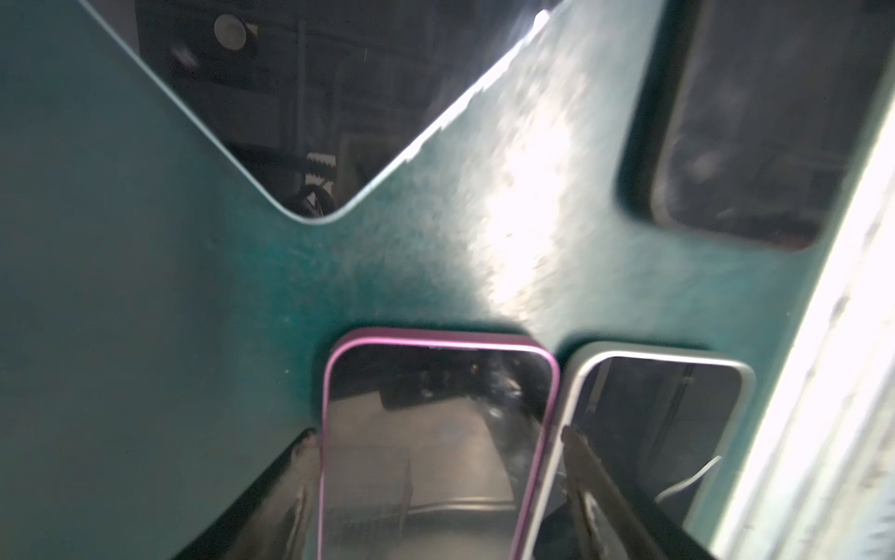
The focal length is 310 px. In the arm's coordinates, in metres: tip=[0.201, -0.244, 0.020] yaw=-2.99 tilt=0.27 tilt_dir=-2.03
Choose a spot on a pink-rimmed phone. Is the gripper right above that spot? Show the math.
Pink-rimmed phone: pixel (439, 403)
Spot straight below the gripper: (435, 431)
Offset right in the image: about 0.002 m
Offset up in the image: about 0.010 m
Image right, in the arm's axes = (cos(yaw), sin(yaw)) = (cos(-2.99), sin(-2.99)) = (-0.989, -0.151)
Image up, in the arm's axes = (-sin(yaw), cos(yaw)) = (0.151, -0.989)
Move = offset right * image right + offset up * image up = 0.002 * (-0.989, -0.151) + 0.010 * (0.151, -0.989) = (0.000, -0.010) m
Goal = tip + move = (0.201, -0.244) + (0.000, -0.010) = (0.201, -0.254) m
Distance to move = sqrt(0.000^2 + (-0.010)^2) = 0.010 m
Lined up (within 0.02 m)? 0.010 < 0.02, so yes
